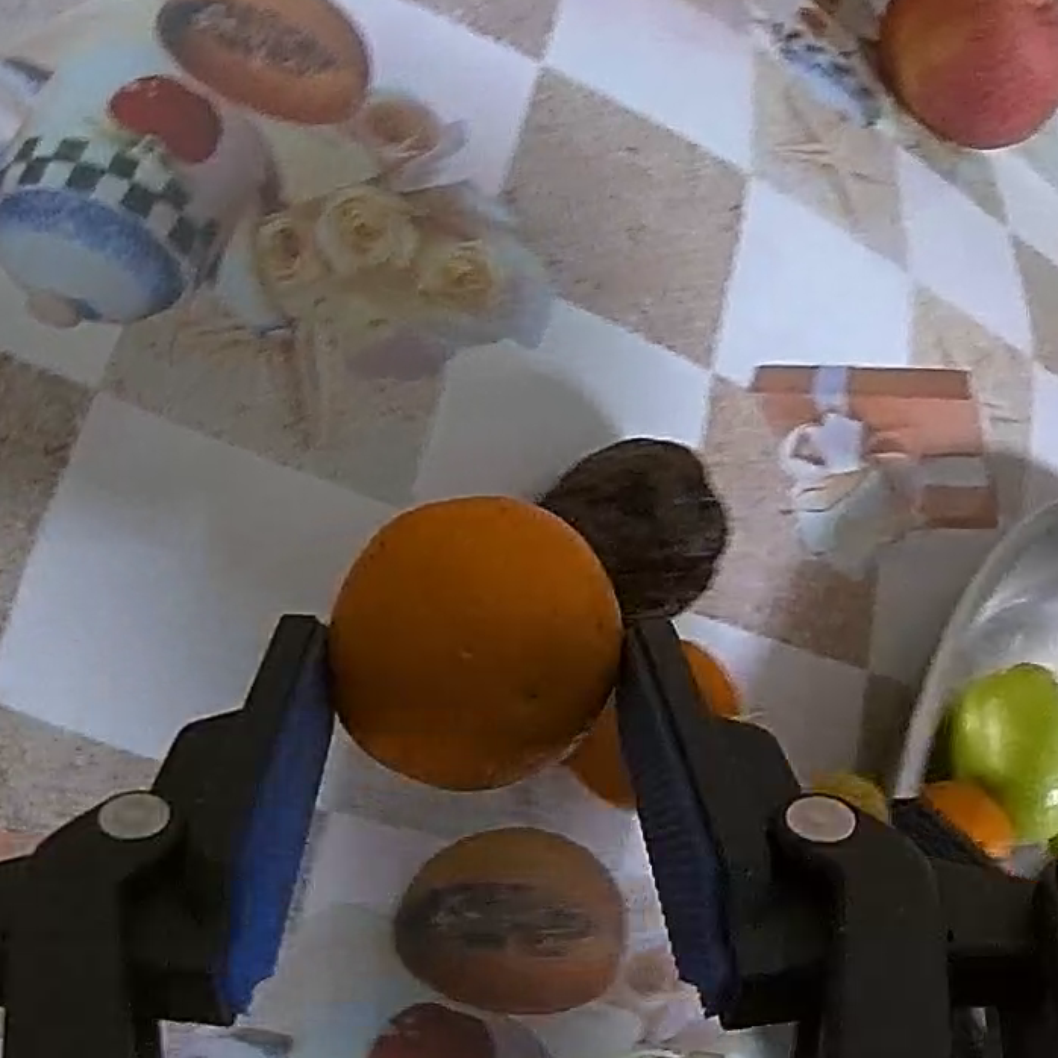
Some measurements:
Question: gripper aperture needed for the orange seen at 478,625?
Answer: 0.037 m.

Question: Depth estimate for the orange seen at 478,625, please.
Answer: 0.109 m.

